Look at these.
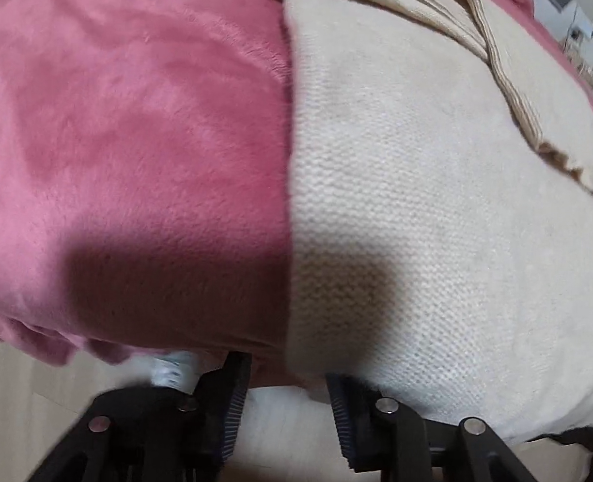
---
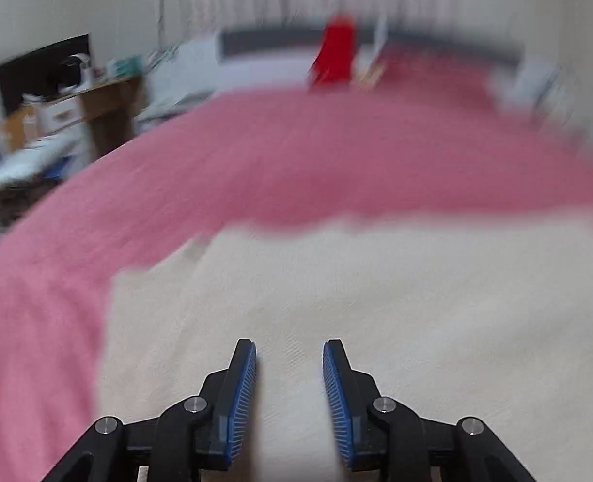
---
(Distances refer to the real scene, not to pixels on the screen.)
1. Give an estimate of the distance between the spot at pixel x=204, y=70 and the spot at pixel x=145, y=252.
191.1 cm
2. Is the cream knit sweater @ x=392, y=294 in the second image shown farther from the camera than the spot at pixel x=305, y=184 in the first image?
yes
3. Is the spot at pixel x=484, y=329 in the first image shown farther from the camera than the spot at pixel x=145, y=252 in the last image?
no
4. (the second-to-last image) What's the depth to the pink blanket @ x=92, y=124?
7.0 cm
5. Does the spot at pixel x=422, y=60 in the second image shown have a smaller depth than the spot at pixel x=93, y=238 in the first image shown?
no
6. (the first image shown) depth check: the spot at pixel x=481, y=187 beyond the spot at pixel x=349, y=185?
yes
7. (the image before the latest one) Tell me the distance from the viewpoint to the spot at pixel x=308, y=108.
7.7 cm
